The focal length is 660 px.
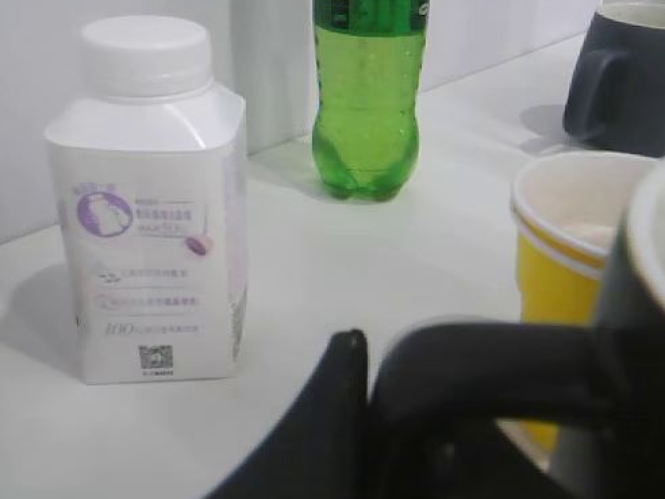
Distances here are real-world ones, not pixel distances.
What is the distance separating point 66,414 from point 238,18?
0.801 feet

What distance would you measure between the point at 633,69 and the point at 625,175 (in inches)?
8.22

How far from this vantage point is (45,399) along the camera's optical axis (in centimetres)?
24.0

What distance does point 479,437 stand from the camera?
0.278 feet

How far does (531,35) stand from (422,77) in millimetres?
184

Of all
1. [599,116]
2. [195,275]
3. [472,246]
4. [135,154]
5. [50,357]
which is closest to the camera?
[135,154]

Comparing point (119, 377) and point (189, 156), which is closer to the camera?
point (189, 156)

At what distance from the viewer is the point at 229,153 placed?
212mm

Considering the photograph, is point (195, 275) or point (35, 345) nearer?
point (195, 275)

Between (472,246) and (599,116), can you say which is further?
(599,116)

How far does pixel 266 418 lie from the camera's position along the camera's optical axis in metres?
0.23

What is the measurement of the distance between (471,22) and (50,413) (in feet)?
1.49

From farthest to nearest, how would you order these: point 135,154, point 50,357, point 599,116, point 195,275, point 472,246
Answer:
1. point 599,116
2. point 472,246
3. point 50,357
4. point 195,275
5. point 135,154

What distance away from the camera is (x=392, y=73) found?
0.33 metres

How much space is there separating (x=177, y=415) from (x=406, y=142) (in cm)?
19.1

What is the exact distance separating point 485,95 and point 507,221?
0.704ft

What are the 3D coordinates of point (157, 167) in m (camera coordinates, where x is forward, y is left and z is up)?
(0.204, 0.053, 0.025)

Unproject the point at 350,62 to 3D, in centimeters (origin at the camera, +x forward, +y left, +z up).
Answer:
(32.6, -0.9, 9.3)

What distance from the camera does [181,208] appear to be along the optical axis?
0.21m

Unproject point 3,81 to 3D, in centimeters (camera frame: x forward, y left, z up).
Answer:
(30.7, 14.8, 7.6)

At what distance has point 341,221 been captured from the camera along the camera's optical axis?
348 millimetres

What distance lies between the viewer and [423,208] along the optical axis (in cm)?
36.2

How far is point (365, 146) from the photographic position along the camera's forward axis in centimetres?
35.1
